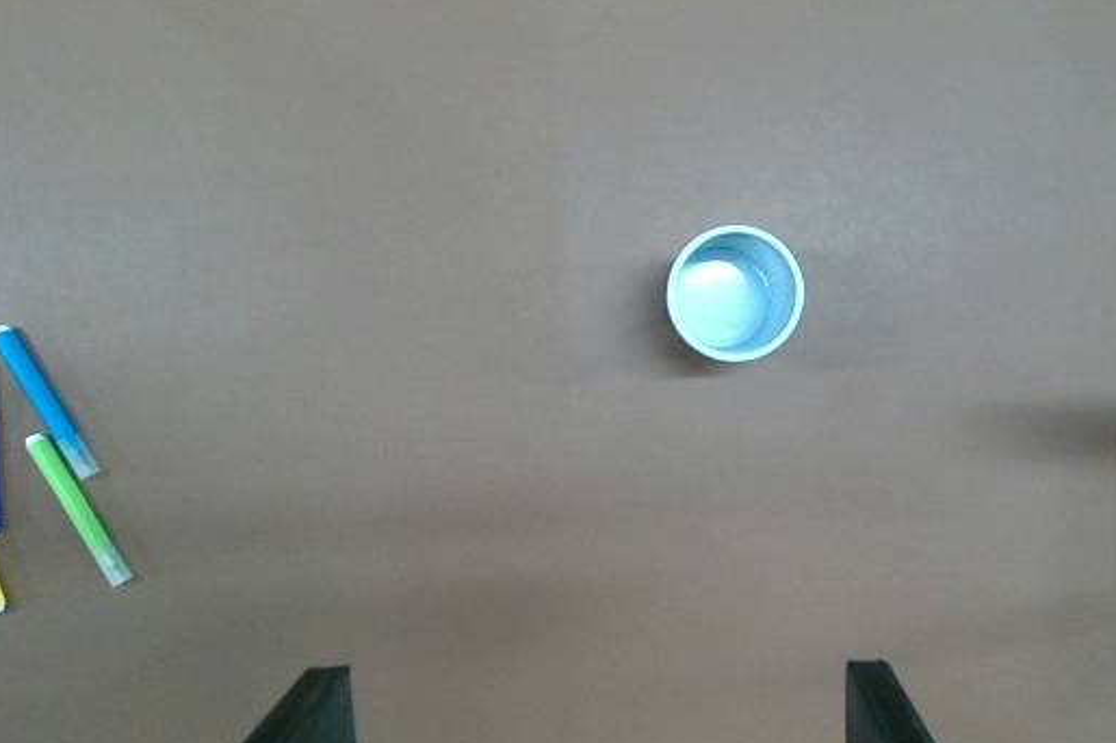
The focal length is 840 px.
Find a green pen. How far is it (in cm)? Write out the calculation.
Pixel: (59, 479)
Edge pixels: (32, 434), (123, 582)
Size in pixels = sqrt((123 - 32)**2 + (582 - 434)**2) = 174 px
Physical size ~ 13.2 cm
Depth = focal length * physical size / size in pixels = 840 * 13.2 / 174 = 63.7 cm
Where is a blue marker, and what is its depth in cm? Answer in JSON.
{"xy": [7, 339], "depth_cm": 63.1}
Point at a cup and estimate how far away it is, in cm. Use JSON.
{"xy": [733, 295], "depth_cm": 63.9}
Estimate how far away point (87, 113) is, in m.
0.635
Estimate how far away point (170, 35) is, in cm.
63.3
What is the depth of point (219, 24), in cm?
63.3
